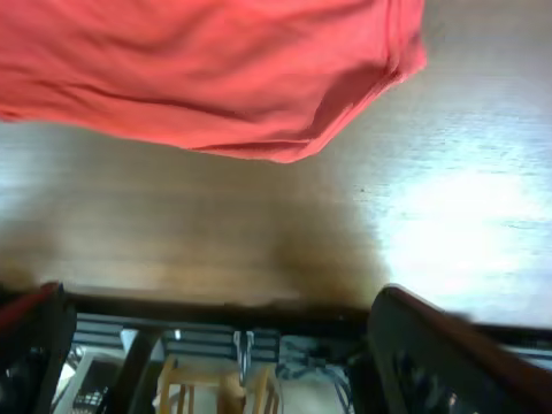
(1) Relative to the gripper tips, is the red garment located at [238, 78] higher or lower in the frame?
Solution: Higher.
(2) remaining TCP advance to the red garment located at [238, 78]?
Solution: 0.217 meters.
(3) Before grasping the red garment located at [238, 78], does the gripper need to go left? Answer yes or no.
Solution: No.
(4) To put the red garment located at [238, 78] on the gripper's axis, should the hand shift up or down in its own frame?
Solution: Up.
